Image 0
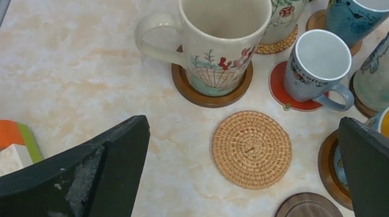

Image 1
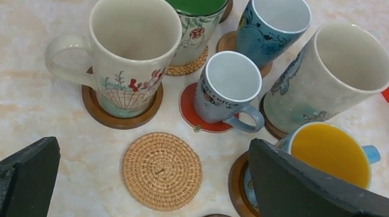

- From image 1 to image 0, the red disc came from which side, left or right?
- Left
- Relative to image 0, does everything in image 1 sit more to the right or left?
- Left
